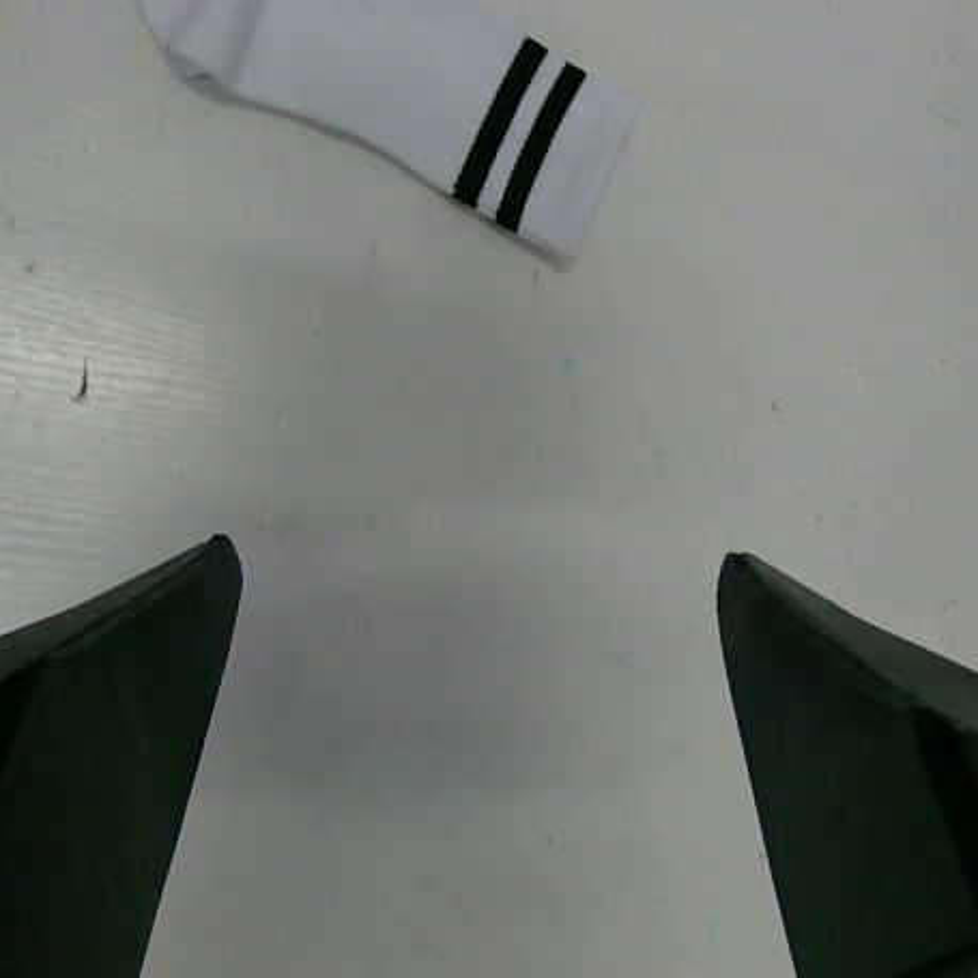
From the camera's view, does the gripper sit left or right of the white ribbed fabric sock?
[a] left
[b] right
[b]
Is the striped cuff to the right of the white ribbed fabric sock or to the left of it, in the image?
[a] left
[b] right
[b]
